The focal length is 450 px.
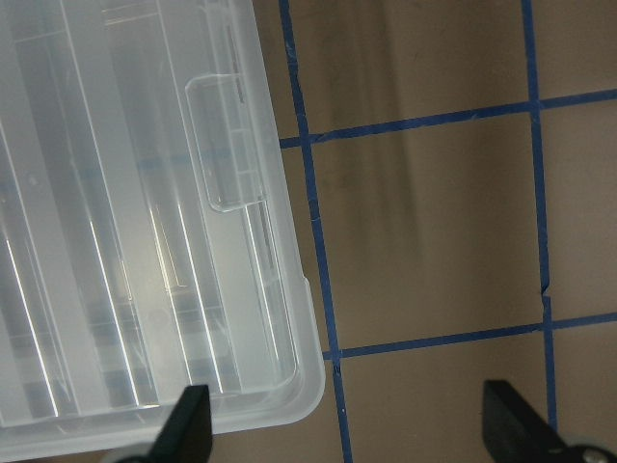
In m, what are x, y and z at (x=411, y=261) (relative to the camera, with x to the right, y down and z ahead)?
(0.109, 0.033, 0.488)

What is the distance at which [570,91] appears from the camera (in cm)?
45.6

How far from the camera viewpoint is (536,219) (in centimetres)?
47.8

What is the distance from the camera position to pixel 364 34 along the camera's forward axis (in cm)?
45.0

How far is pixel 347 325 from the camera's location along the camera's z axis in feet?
1.642

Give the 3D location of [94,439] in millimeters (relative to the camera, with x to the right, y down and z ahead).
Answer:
(-167, 161, 347)

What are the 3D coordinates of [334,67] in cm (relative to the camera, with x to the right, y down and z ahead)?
(2.4, -16.7, 45.6)

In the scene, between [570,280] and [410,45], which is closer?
[410,45]

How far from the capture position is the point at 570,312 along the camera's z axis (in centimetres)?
49.4

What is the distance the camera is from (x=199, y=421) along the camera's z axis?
13.1 centimetres

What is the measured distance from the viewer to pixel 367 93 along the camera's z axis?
460 mm

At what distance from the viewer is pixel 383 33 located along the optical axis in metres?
0.450

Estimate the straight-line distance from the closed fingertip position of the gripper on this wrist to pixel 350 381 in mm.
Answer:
370

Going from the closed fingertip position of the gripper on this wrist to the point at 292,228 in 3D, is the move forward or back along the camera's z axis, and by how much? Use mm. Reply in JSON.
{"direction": "forward", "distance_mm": 139}

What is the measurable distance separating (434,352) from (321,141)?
0.266 m

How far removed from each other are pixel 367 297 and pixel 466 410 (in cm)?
17.8

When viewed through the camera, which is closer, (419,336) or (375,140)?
(375,140)

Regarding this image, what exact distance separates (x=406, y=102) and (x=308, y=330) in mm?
272

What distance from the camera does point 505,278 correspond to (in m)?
0.489

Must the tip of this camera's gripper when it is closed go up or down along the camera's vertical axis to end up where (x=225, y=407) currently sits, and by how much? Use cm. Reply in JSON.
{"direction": "down", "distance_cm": 8.0}

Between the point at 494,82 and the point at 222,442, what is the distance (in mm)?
498

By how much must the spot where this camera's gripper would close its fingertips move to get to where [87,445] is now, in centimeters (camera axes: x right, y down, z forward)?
(-18.5, 10.8, 18.6)

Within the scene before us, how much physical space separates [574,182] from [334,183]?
0.829ft

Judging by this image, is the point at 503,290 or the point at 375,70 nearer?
the point at 375,70

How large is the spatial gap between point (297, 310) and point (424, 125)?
0.858ft
